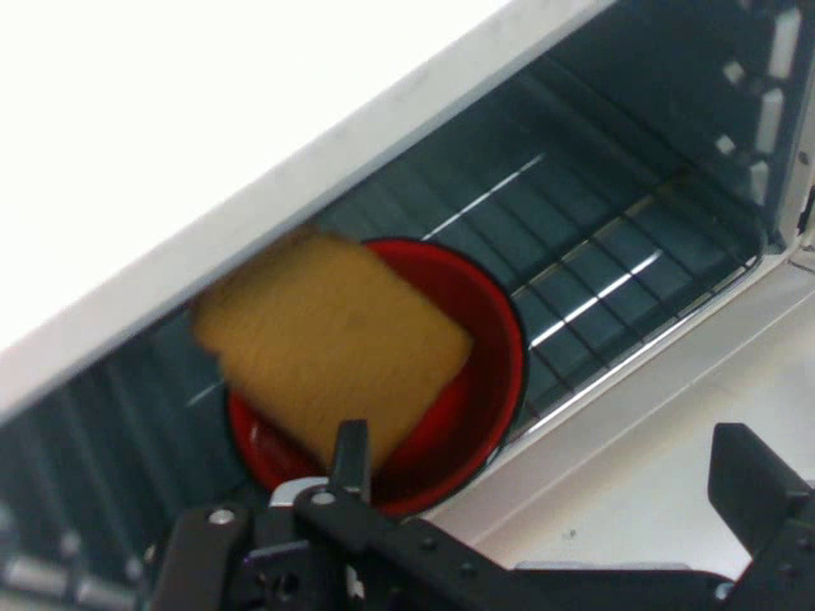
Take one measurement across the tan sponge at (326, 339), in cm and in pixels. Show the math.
Actual size ≈ 10.1 cm
Endpoints: (263, 414), (388, 267)
Apparent size = sqrt((388 - 263)^2 + (414 - 267)^2) = 193 px
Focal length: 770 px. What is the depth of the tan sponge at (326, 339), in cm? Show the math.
Distance from the camera = focal length * actual size / apparent size = 770 * 10.1 / 193 = 40.3 cm
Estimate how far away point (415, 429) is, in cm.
41.6
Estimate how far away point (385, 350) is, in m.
0.406
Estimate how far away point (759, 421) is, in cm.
43.2
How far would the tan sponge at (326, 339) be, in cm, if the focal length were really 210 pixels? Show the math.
Distance from the camera = focal length * actual size / apparent size = 210 * 10.1 / 193 = 11.0 cm
